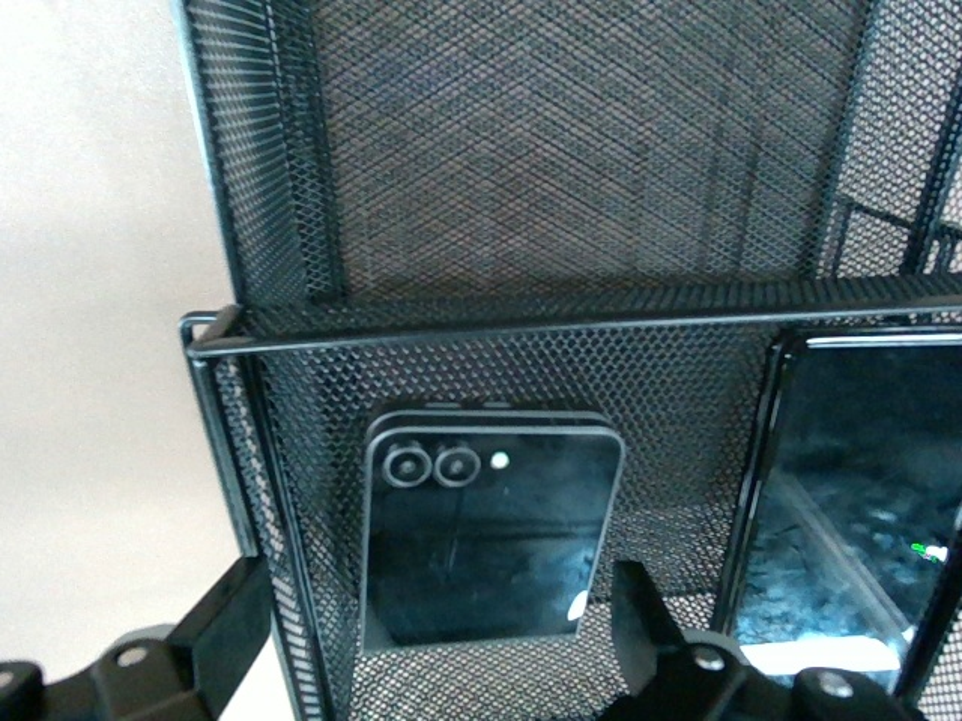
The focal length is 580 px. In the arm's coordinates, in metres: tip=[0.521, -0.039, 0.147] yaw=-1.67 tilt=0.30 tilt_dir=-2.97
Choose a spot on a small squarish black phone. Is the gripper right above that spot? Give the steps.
Small squarish black phone: pixel (490, 527)
Where the gripper would land: (445, 550)
Error right in the image ≈ 0.013 m
Error up in the image ≈ 0.007 m
Image right, in the arm's axes = (cos(yaw), sin(yaw)) = (cos(-1.67), sin(-1.67)) = (-0.099, -0.995)
Image up, in the arm's axes = (-sin(yaw), cos(yaw)) = (0.995, -0.099)
Move = error right × image right + error up × image up = 0.013 × (-0.099, -0.995) + 0.007 × (0.995, -0.099) = (0.006, -0.014) m
Target = tip + move = (0.521, -0.039) + (0.006, -0.014) = (0.527, -0.053) m
Distance to move = √(0.006² + (-0.014)²) = 0.015 m
Lined up (within 0.02 m)? 0.015 < 0.02, so yes
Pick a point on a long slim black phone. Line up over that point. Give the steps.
Long slim black phone: pixel (859, 496)
Where the gripper would land: (445, 550)
Error right in the image ≈ 0.134 m
Error up in the image ≈ 0.004 m
Image right, in the arm's axes = (cos(yaw), sin(yaw)) = (cos(-1.67), sin(-1.67)) = (-0.099, -0.995)
Image up, in the arm's axes = (-sin(yaw), cos(yaw)) = (0.995, -0.099)
Move = error right × image right + error up × image up = 0.134 × (-0.099, -0.995) + 0.004 × (0.995, -0.099) = (-0.009, -0.134) m
Target = tip + move = (0.521, -0.039) + (-0.009, -0.134) = (0.512, -0.173) m
Distance to move = √((-0.009)² + (-0.134)²) = 0.134 m
Lined up before the move (within 0.02 m)? 0.134 ≥ 0.02, so no
